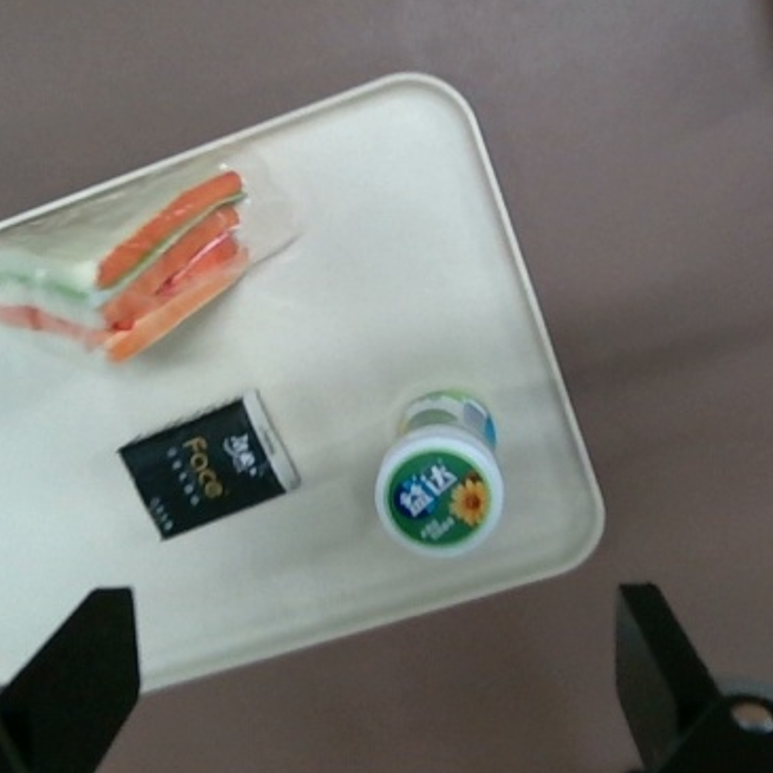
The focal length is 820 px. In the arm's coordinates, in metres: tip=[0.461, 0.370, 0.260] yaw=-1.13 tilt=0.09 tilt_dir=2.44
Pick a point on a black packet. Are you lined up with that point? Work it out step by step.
Black packet: pixel (210, 462)
Spot straight below the gripper: (462, 331)
Gap right in the image ≈ -0.124 m
Gap up in the image ≈ -0.060 m
Image right, in the arm's axes = (cos(yaw), sin(yaw)) = (cos(-1.13), sin(-1.13)) = (0.427, -0.904)
Image up, in the arm's axes = (-sin(yaw), cos(yaw)) = (0.904, 0.427)
Move = gap right × image right + gap up × image up = -0.124 × (0.427, -0.904) + (-0.060) × (0.904, 0.427) = (-0.107, 0.086) m
Target = tip + move = (0.461, 0.370) + (-0.107, 0.086) = (0.354, 0.456) m
Length of the move = √((-0.107)² + 0.086²) = 0.137 m
Lined up (within 0.02 m)? 0.137 ≥ 0.02, so no
